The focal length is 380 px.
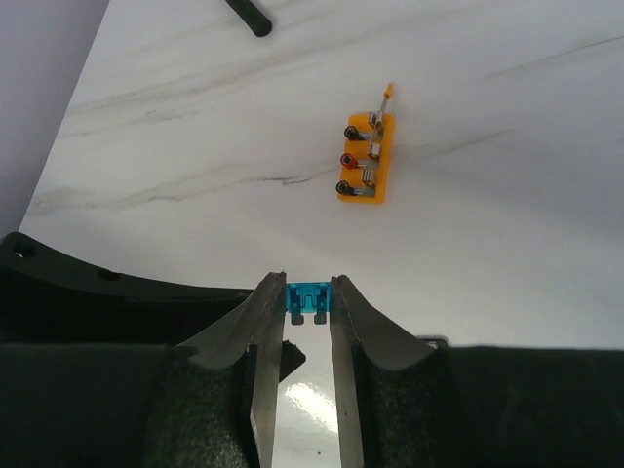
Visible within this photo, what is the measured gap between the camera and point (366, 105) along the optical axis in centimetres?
33.6

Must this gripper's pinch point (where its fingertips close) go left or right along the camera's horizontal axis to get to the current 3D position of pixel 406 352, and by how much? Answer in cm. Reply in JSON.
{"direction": "right", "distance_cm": 2.3}

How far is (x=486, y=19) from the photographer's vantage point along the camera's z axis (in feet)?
0.99

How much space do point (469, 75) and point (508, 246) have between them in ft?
0.46

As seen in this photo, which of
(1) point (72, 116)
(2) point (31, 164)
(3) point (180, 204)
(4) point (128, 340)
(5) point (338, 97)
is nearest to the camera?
(4) point (128, 340)

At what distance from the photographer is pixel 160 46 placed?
459mm

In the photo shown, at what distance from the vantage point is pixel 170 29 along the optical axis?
0.46m

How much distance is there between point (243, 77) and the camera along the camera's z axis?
0.40 metres

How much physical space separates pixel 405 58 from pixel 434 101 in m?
0.05

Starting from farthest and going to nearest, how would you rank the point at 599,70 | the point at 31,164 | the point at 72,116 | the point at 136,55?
the point at 31,164 → the point at 72,116 → the point at 136,55 → the point at 599,70

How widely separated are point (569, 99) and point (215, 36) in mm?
351

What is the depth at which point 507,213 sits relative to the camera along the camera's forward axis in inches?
11.04

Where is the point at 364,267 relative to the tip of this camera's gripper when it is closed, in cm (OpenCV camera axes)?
(4.7, 0.8, 17.0)

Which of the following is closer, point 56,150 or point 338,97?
point 338,97

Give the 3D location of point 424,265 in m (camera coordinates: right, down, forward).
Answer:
(0.086, 0.023, 0.300)

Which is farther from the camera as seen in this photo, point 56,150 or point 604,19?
point 56,150

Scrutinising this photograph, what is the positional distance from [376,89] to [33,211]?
498 mm

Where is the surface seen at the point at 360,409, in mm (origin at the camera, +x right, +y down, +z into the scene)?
(6, 24, 54)

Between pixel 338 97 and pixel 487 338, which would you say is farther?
pixel 338 97

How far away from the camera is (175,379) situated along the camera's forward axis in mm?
37

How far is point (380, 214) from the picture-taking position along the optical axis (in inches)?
12.58

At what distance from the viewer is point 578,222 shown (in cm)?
26.2

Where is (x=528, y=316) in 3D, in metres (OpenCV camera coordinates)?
(0.150, 0.056, 0.267)

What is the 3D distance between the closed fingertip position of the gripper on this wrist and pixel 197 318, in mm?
54

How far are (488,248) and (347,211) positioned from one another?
116mm

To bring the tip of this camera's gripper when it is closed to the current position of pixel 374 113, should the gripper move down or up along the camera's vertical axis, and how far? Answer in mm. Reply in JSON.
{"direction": "up", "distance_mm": 117}

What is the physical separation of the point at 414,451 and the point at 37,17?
67.3cm
